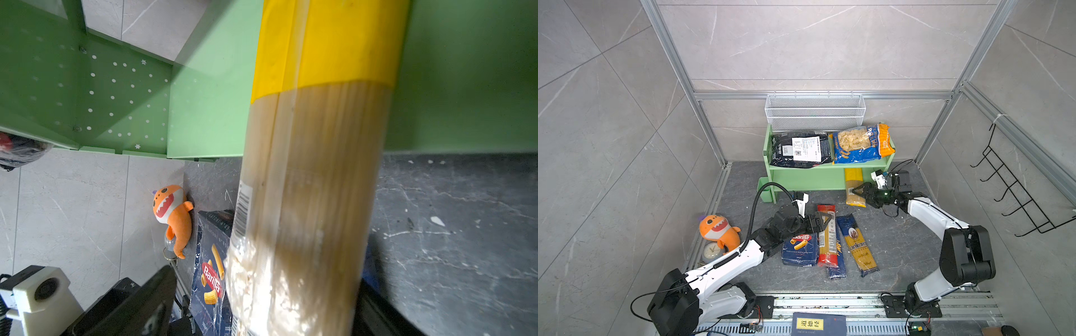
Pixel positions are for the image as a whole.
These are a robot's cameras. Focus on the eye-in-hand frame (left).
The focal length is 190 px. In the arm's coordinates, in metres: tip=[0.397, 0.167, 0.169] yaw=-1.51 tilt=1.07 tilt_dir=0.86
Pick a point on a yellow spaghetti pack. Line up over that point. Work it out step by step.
Yellow spaghetti pack: at (314, 174)
Spot straight below the gripper: (378, 240)
Error right in the image ≈ 0.038 m (measured in the arm's xy plane; from this camera angle, the point appears left of the landing spot)
Error up in the image ≈ 0.043 m
Image right, in the arm's axes = (cos(yaw), sin(yaw)) = (cos(-1.51), sin(-1.51)) = (0.061, -0.998)
Image up, in the arm's axes = (-sin(yaw), cos(yaw)) = (0.998, 0.061)
Move = error right · image right + error up · image up = 0.038 · (0.061, -0.998) + 0.043 · (0.998, 0.061) = (0.045, -0.035) m
Target = tip + move = (0.397, 0.167) + (0.045, -0.035) = (0.442, 0.132) m
Distance to move = √(0.045² + (-0.035)²) = 0.057 m
Lined up already (within 0.02 m)? 0.057 ≥ 0.02, so no
